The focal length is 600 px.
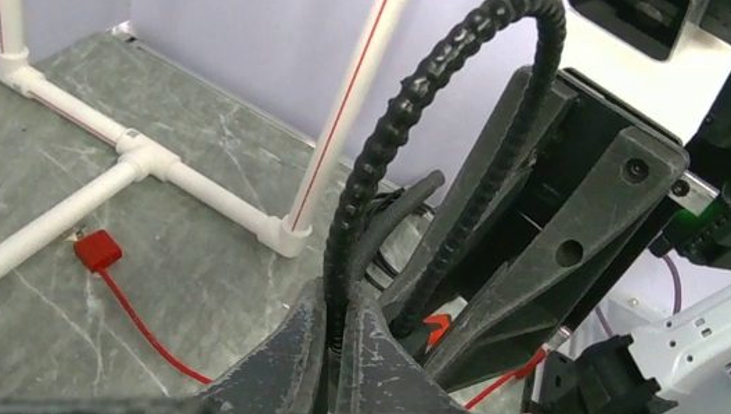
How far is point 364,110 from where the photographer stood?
0.841 meters

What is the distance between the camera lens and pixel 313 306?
122 mm

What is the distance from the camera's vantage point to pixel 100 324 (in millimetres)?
543

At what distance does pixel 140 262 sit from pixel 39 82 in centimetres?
26.1

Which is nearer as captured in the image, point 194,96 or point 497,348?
point 497,348

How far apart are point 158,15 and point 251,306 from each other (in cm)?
48.7

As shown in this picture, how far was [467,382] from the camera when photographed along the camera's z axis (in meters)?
0.203

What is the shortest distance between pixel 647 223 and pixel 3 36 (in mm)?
692

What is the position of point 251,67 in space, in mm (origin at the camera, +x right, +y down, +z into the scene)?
(-164, -200, 864)

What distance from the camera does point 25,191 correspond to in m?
0.612

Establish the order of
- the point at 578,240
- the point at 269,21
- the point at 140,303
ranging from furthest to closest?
the point at 269,21 → the point at 140,303 → the point at 578,240

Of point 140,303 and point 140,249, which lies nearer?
point 140,303

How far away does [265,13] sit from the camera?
80.8 cm

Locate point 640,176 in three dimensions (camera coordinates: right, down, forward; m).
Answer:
(0.086, -0.009, 0.187)

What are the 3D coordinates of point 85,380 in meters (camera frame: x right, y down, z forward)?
(-0.239, 0.148, 0.505)

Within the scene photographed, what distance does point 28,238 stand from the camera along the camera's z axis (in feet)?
1.815

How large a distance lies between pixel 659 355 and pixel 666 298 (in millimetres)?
358

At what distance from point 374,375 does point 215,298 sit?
547 mm

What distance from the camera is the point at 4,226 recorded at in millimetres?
575

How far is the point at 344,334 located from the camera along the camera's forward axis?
0.109 meters

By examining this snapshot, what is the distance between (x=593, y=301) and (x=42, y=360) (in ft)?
1.528

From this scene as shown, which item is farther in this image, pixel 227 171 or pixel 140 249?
pixel 227 171

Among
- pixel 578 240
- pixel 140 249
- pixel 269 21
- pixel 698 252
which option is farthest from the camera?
pixel 269 21
